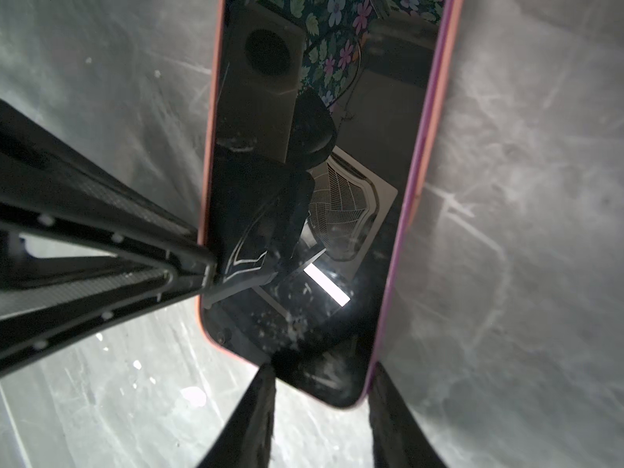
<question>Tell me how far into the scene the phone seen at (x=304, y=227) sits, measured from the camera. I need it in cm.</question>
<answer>9.4 cm</answer>
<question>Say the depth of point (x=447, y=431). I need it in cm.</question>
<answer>9.3 cm</answer>
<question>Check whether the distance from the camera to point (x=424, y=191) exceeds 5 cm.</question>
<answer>Yes</answer>
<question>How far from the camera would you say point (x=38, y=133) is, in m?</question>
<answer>0.066 m</answer>
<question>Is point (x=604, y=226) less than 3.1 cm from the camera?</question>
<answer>No</answer>
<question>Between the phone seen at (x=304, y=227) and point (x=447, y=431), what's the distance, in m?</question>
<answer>0.084 m</answer>
